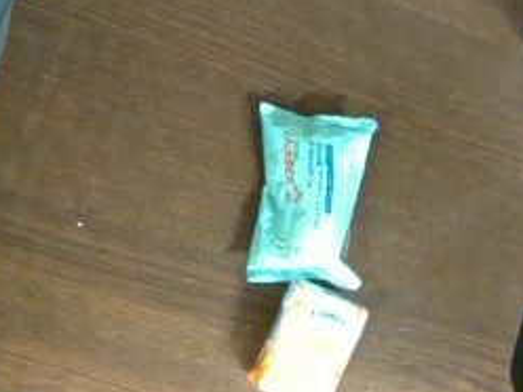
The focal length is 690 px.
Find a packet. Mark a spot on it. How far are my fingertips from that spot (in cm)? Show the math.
Where the fingertips would meet: at (174, 348), depth ≈ 9.5 cm
Packet: at (317, 146), depth ≈ 49.0 cm
Ahead = object depth - fingertip depth = 49.0 - 9.5 = 39.5 cm
Right of the fingertips ≈ 9.8 cm
Down from the fingertips ≈ -0.5 cm
Total distance = √(ahead² + right² + down²) = √(39.5² + 9.8² + (-0.5)²) = 40.7 cm
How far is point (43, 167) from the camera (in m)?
0.478
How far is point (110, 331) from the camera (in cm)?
46.3
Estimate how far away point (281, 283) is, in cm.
48.9
